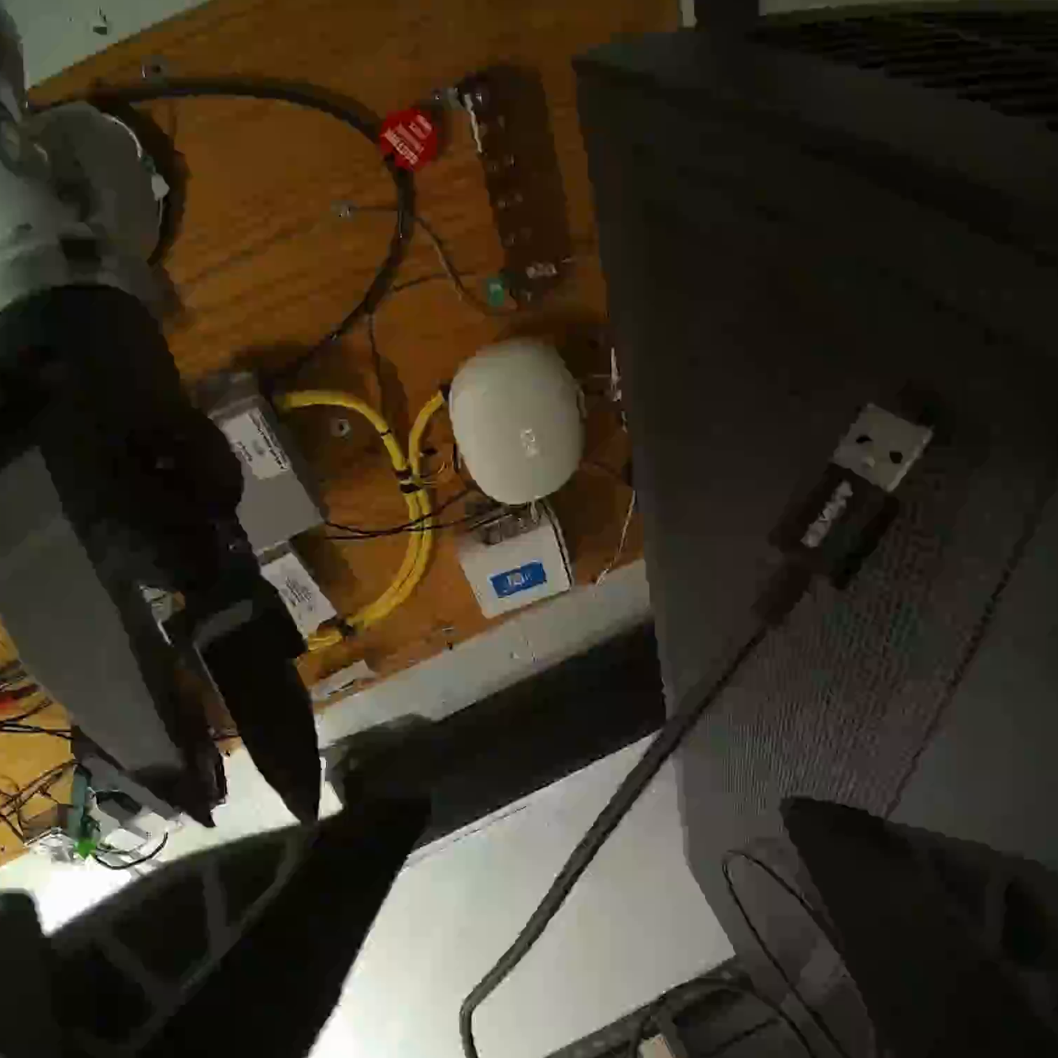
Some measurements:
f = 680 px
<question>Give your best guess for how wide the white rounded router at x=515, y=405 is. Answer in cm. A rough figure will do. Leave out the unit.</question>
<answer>22</answer>
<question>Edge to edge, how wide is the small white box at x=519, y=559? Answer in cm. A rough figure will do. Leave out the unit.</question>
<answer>21</answer>
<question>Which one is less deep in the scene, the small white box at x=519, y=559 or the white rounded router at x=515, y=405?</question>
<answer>white rounded router</answer>
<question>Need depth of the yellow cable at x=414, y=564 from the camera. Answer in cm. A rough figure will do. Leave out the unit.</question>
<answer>133</answer>
